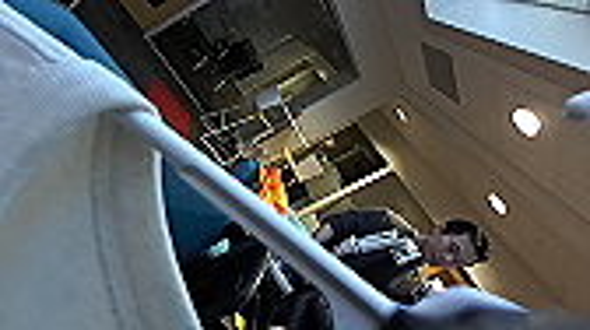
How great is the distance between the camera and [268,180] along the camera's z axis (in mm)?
2123

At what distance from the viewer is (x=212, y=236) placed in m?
1.32
